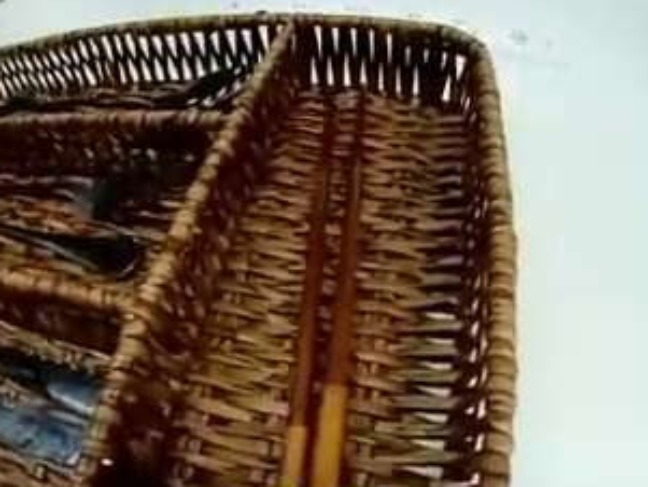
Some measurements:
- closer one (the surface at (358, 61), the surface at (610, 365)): The surface at (610, 365).
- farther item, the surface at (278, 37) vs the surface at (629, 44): The surface at (629, 44).
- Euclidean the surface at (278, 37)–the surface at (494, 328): 16.7 cm.
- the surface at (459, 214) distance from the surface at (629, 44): 31.5 cm.
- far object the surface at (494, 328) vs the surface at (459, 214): The surface at (459, 214).
